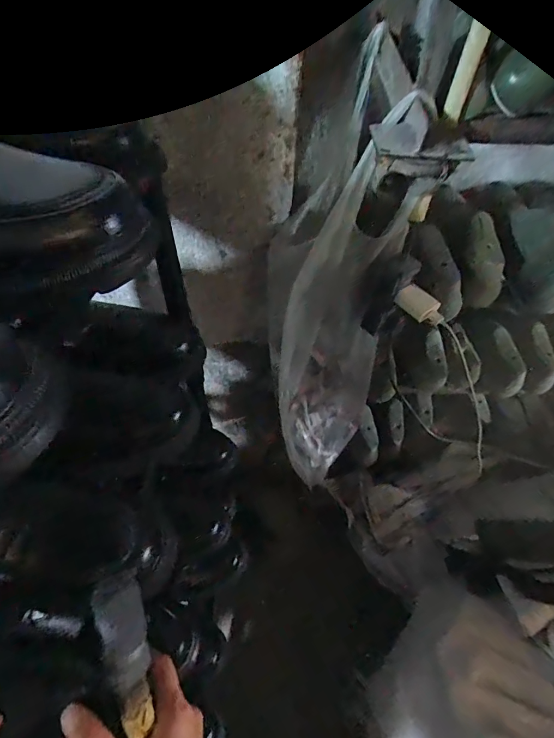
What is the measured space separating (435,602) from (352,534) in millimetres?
246

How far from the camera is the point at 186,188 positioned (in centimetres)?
58.9

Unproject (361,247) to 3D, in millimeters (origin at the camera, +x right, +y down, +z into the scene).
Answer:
(110, -159, 537)

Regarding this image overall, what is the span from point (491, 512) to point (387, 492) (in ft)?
0.774

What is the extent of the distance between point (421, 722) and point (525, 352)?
27.09 inches

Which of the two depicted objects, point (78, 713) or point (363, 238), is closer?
point (78, 713)

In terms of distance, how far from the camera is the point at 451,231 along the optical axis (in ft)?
2.044

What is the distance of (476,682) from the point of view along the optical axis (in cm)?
67.6

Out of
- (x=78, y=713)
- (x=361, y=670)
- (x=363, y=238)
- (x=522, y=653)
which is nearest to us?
(x=78, y=713)

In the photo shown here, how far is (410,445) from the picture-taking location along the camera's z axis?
1.007 metres

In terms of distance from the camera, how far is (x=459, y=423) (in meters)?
1.008

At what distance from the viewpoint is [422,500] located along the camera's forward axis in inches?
39.89

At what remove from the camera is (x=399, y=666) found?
766 mm

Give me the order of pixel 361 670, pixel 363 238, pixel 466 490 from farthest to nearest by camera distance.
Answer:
pixel 466 490 → pixel 361 670 → pixel 363 238

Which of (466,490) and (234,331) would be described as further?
(466,490)

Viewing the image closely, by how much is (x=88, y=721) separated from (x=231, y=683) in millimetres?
831

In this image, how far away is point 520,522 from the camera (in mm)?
896

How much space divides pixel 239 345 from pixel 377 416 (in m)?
0.351

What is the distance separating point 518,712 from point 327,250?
30.40 inches

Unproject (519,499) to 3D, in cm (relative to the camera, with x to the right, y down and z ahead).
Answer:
(52.8, 28.5, 89.3)

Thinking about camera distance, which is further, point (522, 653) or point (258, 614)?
point (258, 614)

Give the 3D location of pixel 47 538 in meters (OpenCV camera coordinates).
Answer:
(-0.193, 0.142, 0.344)

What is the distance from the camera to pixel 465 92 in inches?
15.25
